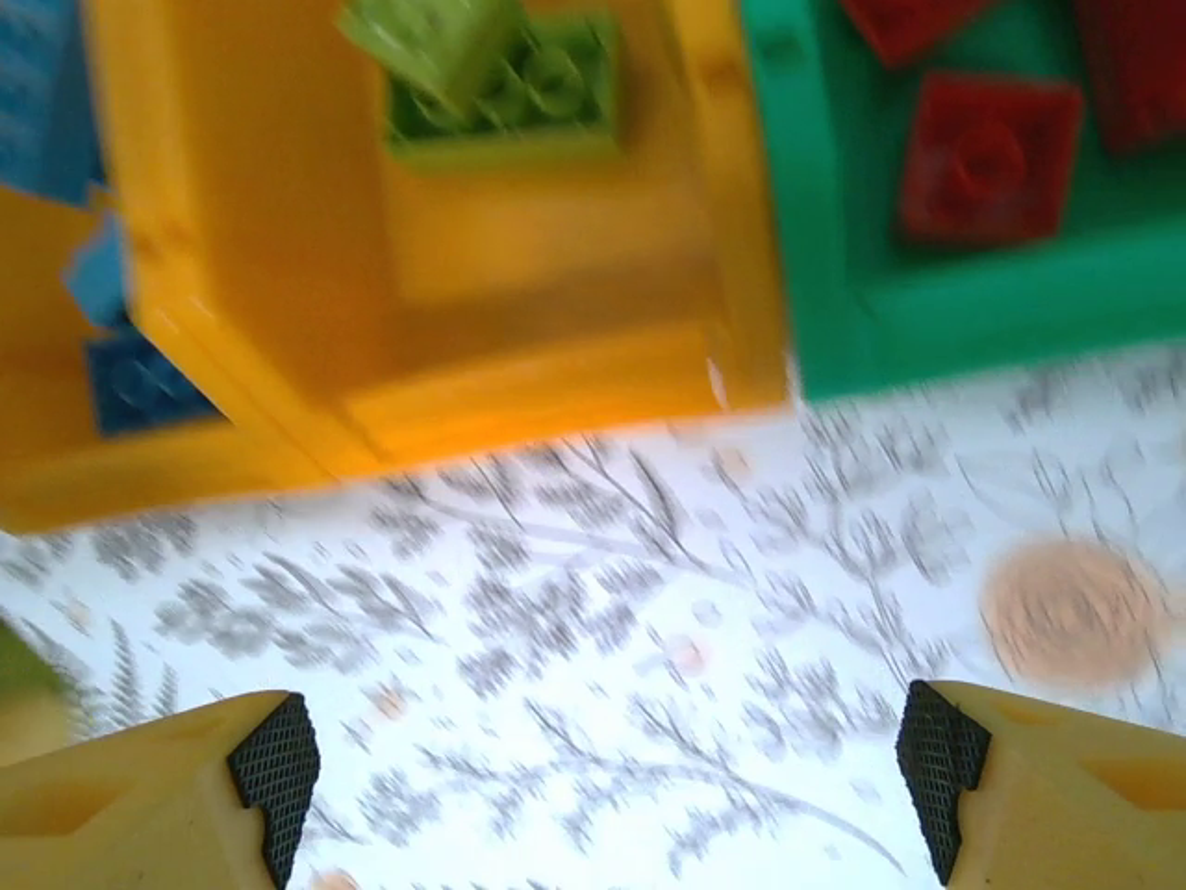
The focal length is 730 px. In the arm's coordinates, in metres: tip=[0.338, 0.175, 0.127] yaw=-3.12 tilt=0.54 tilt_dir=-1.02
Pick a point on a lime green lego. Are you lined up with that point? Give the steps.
Lime green lego: pixel (549, 106)
Going straight down, the gripper lands at: (717, 579)
Gap right in the image ≈ -0.035 m
Gap up in the image ≈ 0.124 m
Image right, in the arm's axes = (cos(yaw), sin(yaw)) = (cos(-3.12), sin(-3.12)) = (-1.000, -0.022)
Image up, in the arm's axes = (-sin(yaw), cos(yaw)) = (0.022, -1.000)
Move = gap right × image right + gap up × image up = -0.035 × (-1.000, -0.022) + 0.124 × (0.022, -1.000) = (0.038, -0.123) m
Goal = tip + move = (0.338, 0.175) + (0.038, -0.123) = (0.376, 0.052) m
Distance to move = √(0.038² + (-0.123)²) = 0.129 m
Lined up (within 0.02 m)? 0.129 ≥ 0.02, so no
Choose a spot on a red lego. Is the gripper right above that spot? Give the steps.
Red lego: pixel (994, 143)
Going straight down, the gripper lands at: (717, 579)
Gap right in the image ≈ 0.066 m
Gap up in the image ≈ 0.101 m
Image right, in the arm's axes = (cos(yaw), sin(yaw)) = (cos(-3.12), sin(-3.12)) = (-1.000, -0.022)
Image up, in the arm's axes = (-sin(yaw), cos(yaw)) = (0.022, -1.000)
Move = gap right × image right + gap up × image up = 0.066 × (-1.000, -0.022) + 0.101 × (0.022, -1.000) = (-0.064, -0.102) m
Goal = tip + move = (0.338, 0.175) + (-0.064, -0.102) = (0.274, 0.073) m
Distance to move = √((-0.064)² + (-0.102)²) = 0.120 m
Lined up (within 0.02 m)? 0.120 ≥ 0.02, so no
